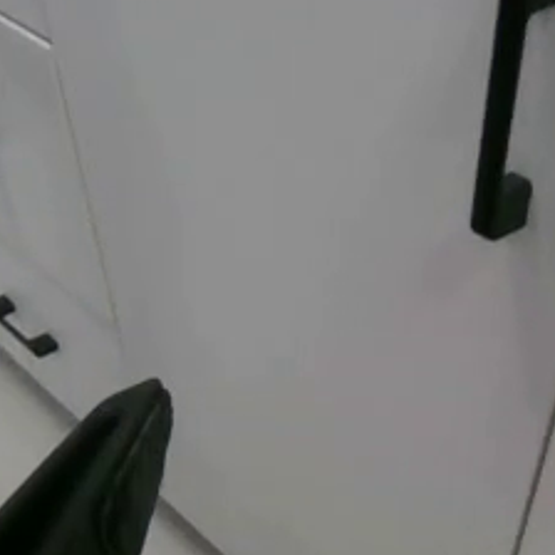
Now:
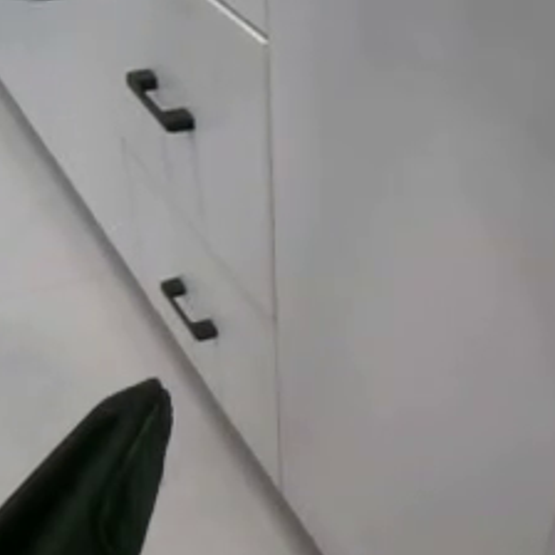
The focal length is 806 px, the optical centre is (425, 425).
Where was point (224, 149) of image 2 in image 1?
[26, 160]
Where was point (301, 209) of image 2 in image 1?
[119, 210]
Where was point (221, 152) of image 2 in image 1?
[24, 162]
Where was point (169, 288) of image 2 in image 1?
out of view
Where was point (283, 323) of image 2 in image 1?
[124, 325]
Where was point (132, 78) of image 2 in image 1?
out of view
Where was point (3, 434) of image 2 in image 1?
out of view
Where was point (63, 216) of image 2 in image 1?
out of view
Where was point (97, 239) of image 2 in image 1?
out of view
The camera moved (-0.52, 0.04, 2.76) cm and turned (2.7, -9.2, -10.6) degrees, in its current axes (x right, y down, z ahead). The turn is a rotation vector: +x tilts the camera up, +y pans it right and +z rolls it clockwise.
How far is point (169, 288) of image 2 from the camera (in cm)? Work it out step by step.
In image 1: out of view, so can't triangulate
Depth by eye ≈ 88.1 cm
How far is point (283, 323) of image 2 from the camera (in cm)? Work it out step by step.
In image 1: (124, 325)
Lens distortion: small
With the camera's turn undone = (124, 325) rotated by (-2.7, 9.2, 10.6) degrees = (283, 327)
Disparity in y = 327 - 323 = 4 px, too small to triangulate
Depth by eye ≈ 67.9 cm
